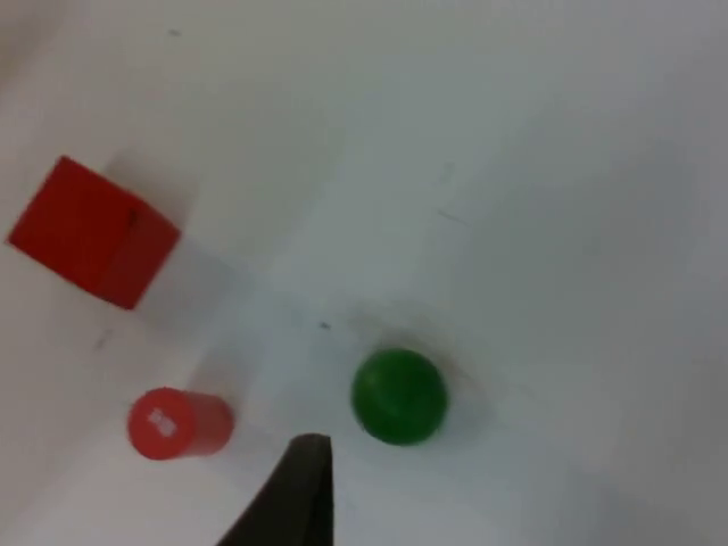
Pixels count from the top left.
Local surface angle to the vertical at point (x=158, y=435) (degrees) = 86
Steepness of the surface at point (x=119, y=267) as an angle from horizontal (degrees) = 89
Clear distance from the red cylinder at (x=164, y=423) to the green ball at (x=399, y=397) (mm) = 60
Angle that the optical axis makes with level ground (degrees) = 74
